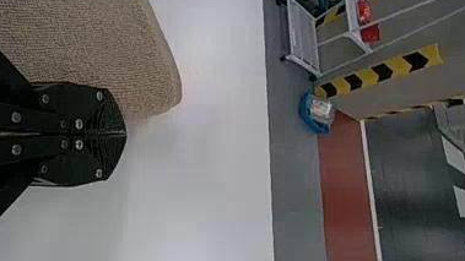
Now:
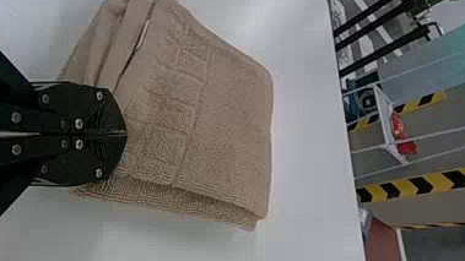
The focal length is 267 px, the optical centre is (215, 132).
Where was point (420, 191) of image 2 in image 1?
[380, 78]
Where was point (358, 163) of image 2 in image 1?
[325, 57]
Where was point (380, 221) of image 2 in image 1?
[345, 114]
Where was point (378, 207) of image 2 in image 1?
[342, 100]
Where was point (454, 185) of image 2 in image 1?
[412, 67]
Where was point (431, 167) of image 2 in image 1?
[393, 52]
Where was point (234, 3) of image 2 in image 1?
out of view
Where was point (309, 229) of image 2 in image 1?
[185, 59]
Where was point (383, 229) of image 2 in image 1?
[348, 122]
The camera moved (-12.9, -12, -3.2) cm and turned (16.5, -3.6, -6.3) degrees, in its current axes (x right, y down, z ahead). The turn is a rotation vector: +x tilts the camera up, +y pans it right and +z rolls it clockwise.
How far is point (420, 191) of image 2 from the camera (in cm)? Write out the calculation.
Match in image 1: (380, 78)
Lens distortion: small
Without the rotation = (380, 78) rotated by (-16.5, 3.6, 6.3) degrees = (404, 175)
Disparity in x = 404 - 420 = -16 px
Pixels from centre = 404 - 215 = 189 px
Depth = (focal length * move right - pixels from centre * move ahead) / disparity = (267 * (-12.9) - 189 * (-3.2)) / (-16) = (-3444.3 - (-604.8)) / (-16) = -2839.5 / (-16) = 177.5 cm
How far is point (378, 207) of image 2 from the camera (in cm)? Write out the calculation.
Match in image 1: (342, 100)
Lens distortion: small
Without the rotation = (342, 100) rotated by (-16.5, 3.6, 6.3) degrees = (364, 194)
Disparity in x = 364 - 378 = -14 px
Pixels from centre = 364 - 215 = 149 px
Depth = (focal length * move right - pixels from centre * move ahead) / disparity = (267 * (-12.9) - 149 * (-3.2)) / (-14) = (-3444.3 - (-476.8)) / (-14) = -2967.5 / (-14) = 212.0 cm
